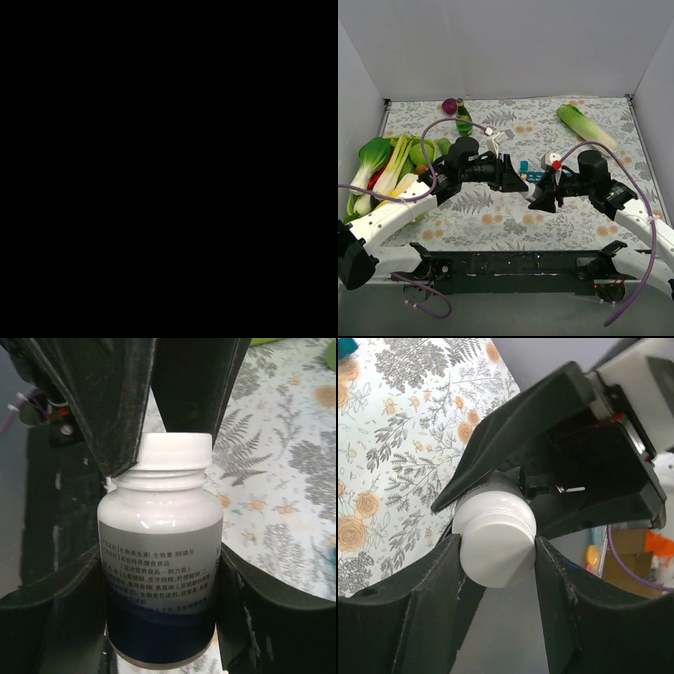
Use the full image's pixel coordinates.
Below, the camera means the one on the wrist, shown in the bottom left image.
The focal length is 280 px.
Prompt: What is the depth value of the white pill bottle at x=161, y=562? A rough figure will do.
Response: I'd estimate 4 inches.

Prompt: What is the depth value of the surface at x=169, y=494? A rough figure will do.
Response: I'd estimate 4 inches.

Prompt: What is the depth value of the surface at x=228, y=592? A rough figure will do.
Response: I'd estimate 4 inches.

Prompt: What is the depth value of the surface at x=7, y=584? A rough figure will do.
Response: I'd estimate 14 inches.

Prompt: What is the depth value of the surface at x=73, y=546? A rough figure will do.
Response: I'd estimate 15 inches.

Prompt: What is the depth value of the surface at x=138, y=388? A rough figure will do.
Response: I'd estimate 3 inches.

